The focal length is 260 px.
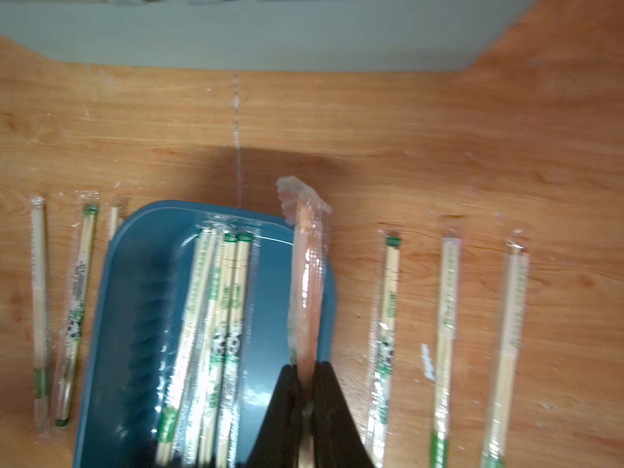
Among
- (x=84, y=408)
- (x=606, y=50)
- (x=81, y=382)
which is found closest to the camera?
(x=84, y=408)

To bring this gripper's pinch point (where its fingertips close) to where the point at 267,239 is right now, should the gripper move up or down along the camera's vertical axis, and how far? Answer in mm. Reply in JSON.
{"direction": "up", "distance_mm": 44}

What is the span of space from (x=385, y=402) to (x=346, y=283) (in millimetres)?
96

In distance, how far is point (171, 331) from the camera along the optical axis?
0.243 m

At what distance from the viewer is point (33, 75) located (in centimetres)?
27.1

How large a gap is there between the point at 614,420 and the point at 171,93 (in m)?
0.455

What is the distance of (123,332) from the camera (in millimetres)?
205

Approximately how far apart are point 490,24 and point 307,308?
0.635ft

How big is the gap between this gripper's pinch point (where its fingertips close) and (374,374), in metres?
0.154

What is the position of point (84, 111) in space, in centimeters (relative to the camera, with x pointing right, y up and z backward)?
(-23.7, 11.8, -26.4)

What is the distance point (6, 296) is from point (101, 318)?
0.194 m

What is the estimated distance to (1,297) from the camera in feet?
0.892

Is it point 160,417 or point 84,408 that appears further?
point 160,417

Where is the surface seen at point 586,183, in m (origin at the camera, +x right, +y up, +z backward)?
(0.216, 0.037, -0.210)

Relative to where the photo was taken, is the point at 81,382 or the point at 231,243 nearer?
the point at 231,243

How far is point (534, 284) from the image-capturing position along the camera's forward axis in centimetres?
21.4

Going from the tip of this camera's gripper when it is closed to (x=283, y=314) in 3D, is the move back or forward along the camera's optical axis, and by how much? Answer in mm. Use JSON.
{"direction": "forward", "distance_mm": 137}

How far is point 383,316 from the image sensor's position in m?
0.224

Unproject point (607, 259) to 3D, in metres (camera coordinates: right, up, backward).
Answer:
(0.228, -0.018, -0.208)

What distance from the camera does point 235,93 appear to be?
244 mm

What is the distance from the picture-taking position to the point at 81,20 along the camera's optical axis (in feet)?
0.588

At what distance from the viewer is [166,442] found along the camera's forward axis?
0.764 ft

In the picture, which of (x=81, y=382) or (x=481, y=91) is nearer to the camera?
(x=481, y=91)

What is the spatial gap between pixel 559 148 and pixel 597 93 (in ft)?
0.158

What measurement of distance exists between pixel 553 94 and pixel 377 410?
28.1 cm

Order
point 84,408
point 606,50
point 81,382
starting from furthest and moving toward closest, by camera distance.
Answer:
point 81,382, point 606,50, point 84,408

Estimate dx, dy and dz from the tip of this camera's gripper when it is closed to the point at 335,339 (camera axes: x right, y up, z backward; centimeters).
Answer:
(2.1, -3.7, -13.4)
